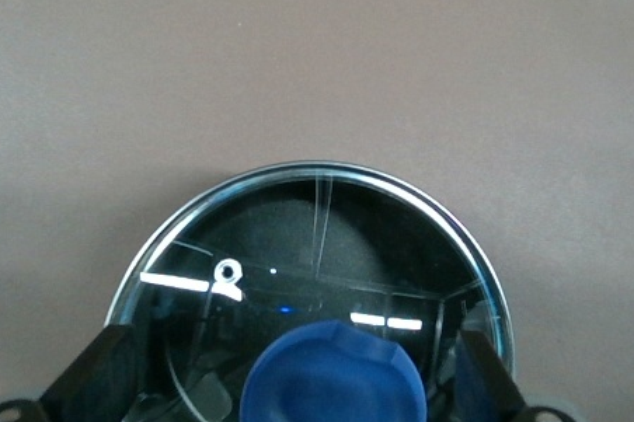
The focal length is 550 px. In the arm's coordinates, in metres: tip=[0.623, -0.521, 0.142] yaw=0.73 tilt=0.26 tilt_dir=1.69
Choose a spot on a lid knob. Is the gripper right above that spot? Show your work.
Lid knob: at (335, 408)
Spot straight below the gripper: (295, 356)
Gap right in the picture ≈ 0.012 m
Gap up in the picture ≈ -0.016 m
Picture right, in the arm's axes = (cos(yaw), sin(yaw)) = (cos(0.73), sin(0.73)) = (0.745, 0.667)
Picture up, in the arm's axes = (-sin(yaw), cos(yaw)) = (-0.667, 0.745)
Move = gap right · picture right + gap up · picture up = 0.012 · (0.745, 0.667) + (-0.016) · (-0.667, 0.745) = (0.020, -0.004) m
New position = tip + move = (0.623, -0.521) + (0.020, -0.004) = (0.643, -0.525) m
Distance to move = √(0.020² + (-0.004)²) = 0.02040 m
Lined up (within 0.02 m)? 0.02040 ≥ 0.02, so no
